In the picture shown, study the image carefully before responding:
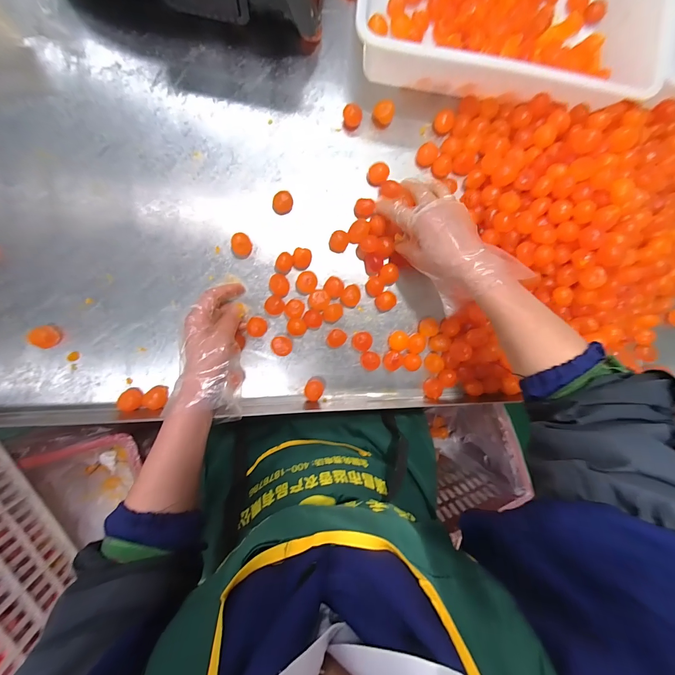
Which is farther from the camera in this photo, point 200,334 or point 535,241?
point 535,241

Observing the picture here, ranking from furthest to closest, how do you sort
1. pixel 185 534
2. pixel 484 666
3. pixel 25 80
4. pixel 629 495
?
pixel 25 80, pixel 185 534, pixel 629 495, pixel 484 666

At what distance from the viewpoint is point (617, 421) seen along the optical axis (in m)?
0.274

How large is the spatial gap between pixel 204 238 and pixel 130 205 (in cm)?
10.3

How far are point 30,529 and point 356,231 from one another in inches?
28.17

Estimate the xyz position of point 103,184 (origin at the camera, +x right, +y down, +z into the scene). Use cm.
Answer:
(-31.7, -20.7, 42.1)

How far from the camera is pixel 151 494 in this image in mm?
335

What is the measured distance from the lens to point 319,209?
1.519 feet

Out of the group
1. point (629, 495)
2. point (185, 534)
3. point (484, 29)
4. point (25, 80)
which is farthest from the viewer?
point (484, 29)

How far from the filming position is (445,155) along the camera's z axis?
0.471 m

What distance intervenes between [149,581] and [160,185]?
0.463 metres

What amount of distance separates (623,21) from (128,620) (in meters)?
0.911

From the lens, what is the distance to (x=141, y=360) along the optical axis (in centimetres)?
44.8

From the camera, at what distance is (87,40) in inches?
16.07

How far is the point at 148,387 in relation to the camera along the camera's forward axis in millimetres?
456

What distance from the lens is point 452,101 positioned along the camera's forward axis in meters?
0.475

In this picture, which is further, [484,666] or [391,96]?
[391,96]

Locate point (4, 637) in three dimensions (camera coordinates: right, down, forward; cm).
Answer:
(-45.6, 41.0, 42.5)

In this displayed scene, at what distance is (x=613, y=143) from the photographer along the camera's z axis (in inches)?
16.90

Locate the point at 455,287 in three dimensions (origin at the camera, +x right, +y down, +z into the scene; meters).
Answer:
(0.147, -0.063, 0.388)

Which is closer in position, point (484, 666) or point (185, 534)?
point (484, 666)

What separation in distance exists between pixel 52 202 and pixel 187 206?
6.55 inches

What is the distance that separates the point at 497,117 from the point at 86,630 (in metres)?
0.741
